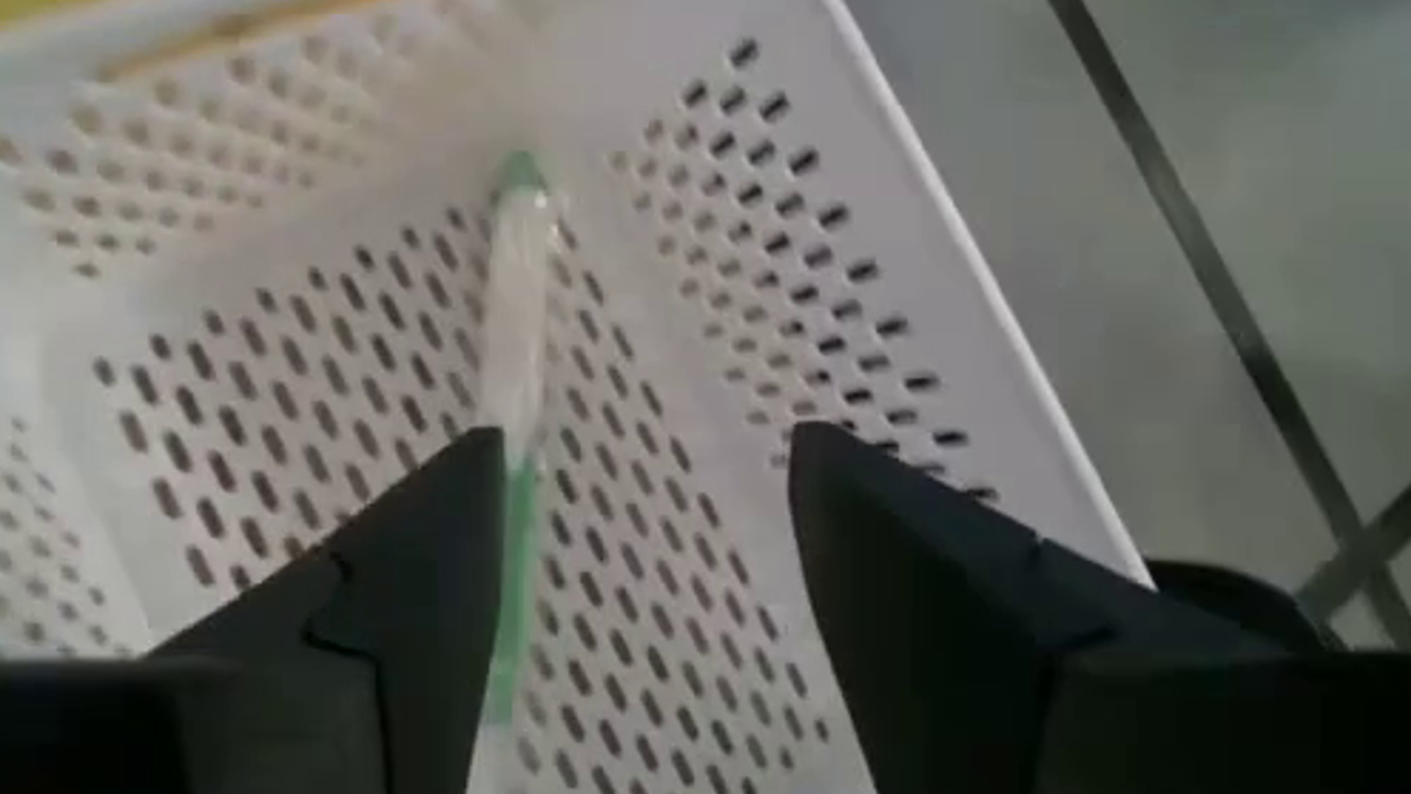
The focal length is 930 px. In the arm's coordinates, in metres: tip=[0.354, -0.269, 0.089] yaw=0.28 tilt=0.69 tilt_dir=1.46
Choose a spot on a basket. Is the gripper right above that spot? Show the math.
Basket: at (217, 126)
Where the gripper would land: (495, 500)
Error right in the picture ~ -0.057 m
Error up in the picture ~ 0.052 m
Picture right, in the arm's axes = (cos(yaw), sin(yaw)) = (cos(0.28), sin(0.28)) = (0.961, 0.276)
Picture up, in the arm's axes = (-sin(yaw), cos(yaw)) = (-0.276, 0.961)
Move = error right * picture right + error up * picture up = -0.057 * (0.961, 0.276) + 0.052 * (-0.276, 0.961) = (-0.069, 0.034) m
Goal = tip + move = (0.354, -0.269) + (-0.069, 0.034) = (0.285, -0.235) m
Length of the move = sqrt((-0.069)**2 + 0.034**2) = 0.077 m
Lined up (within 0.02 m)? 0.077 >= 0.02, so no
